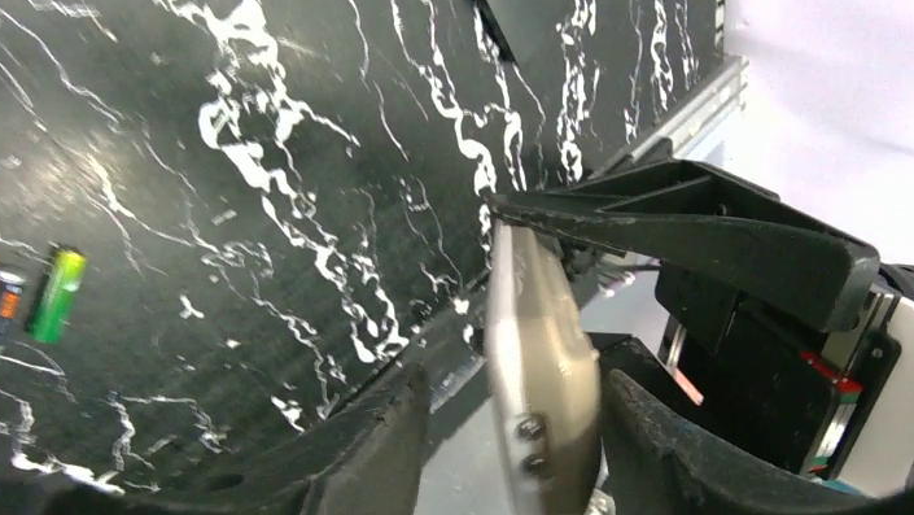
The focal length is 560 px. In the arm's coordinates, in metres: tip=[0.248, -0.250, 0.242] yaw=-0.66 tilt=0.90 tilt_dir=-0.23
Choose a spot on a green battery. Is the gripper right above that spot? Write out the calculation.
Green battery: pixel (57, 292)
Where the gripper would land: (175, 185)
Offset right in the picture ≈ -0.062 m
Offset up in the picture ≈ -0.031 m
Picture right, in the arm's axes = (cos(yaw), sin(yaw)) = (cos(-0.66), sin(-0.66)) = (0.790, -0.613)
Picture up, in the arm's axes = (-sin(yaw), cos(yaw)) = (0.613, 0.790)
Move = offset right · picture right + offset up · picture up = -0.062 · (0.790, -0.613) + (-0.031) · (0.613, 0.790) = (-0.068, 0.014) m
New position = tip + move = (0.248, -0.250) + (-0.068, 0.014) = (0.180, -0.236) m
Distance to move = √((-0.068)² + 0.014²) = 0.069 m
Lined up (within 0.02 m)? 0.069 ≥ 0.02, so no
